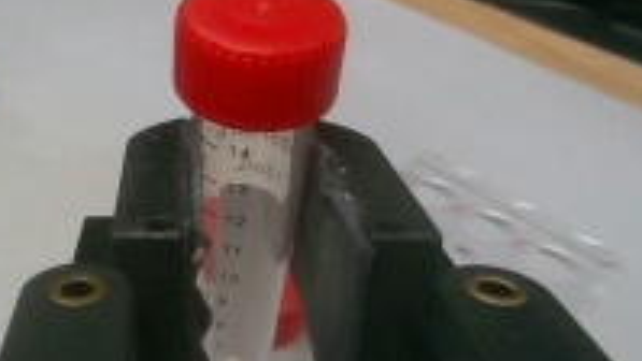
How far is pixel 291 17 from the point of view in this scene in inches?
3.01

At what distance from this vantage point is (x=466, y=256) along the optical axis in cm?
25.4

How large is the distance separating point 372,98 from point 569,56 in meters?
0.195

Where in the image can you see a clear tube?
[253, 243]

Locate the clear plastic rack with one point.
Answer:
[495,227]

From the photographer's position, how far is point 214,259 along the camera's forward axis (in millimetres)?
89

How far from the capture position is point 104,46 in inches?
18.22

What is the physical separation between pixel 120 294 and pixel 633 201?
0.387 m

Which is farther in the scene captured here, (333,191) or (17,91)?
(17,91)

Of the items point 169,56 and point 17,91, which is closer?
point 17,91

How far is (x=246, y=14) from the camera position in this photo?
0.247ft

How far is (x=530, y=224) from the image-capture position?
270 mm

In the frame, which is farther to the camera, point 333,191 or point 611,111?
point 611,111

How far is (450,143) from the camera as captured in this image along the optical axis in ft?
1.406

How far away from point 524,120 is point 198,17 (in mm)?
406

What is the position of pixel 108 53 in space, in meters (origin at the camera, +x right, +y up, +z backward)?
(-0.145, 0.087, -0.458)

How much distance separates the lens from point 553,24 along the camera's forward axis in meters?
2.023

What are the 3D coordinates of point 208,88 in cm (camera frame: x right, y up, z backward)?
(-1.2, 1.0, -7.4)
